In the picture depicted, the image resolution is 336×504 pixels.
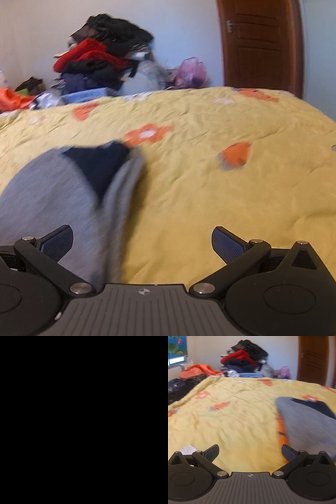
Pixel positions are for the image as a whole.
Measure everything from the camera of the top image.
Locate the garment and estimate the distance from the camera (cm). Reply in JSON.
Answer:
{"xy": [55, 198], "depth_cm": 22.9}

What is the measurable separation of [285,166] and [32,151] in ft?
1.794

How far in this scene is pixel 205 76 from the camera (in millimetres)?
2023

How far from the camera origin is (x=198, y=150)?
36.1 centimetres

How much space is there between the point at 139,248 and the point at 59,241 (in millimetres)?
117

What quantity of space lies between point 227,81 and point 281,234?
7.576 ft

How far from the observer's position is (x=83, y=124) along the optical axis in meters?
0.550

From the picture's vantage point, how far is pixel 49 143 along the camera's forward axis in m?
0.468

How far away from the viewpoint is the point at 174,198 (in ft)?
0.876

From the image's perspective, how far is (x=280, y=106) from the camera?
530mm

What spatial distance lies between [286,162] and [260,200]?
112 millimetres

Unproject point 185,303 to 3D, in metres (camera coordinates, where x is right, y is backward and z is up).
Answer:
(0.006, -0.049, -0.038)

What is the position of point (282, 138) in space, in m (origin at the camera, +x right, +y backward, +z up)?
(0.233, -0.375, 0.061)

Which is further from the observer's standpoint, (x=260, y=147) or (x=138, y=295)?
(x=260, y=147)

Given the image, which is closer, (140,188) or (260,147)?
(140,188)

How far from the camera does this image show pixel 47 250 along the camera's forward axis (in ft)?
0.275

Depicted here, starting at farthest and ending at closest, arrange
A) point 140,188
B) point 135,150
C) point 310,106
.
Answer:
point 310,106 → point 135,150 → point 140,188

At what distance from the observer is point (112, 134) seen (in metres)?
0.468
